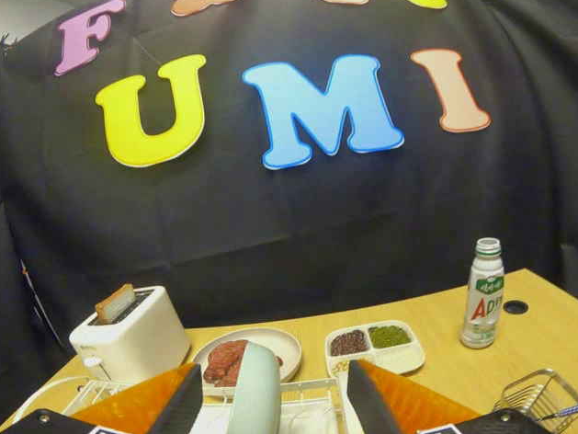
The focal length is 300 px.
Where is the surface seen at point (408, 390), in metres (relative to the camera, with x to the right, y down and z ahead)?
(0.051, 0.081, 0.099)

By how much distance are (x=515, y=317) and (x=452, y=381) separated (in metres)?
0.219

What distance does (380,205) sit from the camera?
0.717 metres

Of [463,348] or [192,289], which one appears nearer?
[463,348]

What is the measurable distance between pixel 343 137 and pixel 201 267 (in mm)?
496

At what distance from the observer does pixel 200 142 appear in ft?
2.241

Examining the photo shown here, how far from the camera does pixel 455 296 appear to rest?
544mm

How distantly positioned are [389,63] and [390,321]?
72.9 cm

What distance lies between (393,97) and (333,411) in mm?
785

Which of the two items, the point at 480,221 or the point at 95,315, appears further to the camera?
the point at 480,221

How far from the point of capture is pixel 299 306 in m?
0.724

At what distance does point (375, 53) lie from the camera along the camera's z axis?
0.685 m

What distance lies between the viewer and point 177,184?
684 millimetres

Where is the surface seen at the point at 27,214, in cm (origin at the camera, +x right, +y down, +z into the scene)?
(-79.4, -4.0, 66.0)

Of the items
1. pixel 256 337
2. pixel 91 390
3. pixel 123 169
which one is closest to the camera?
pixel 91 390

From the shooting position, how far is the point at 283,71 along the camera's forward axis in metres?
0.679

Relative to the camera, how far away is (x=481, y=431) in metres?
0.054
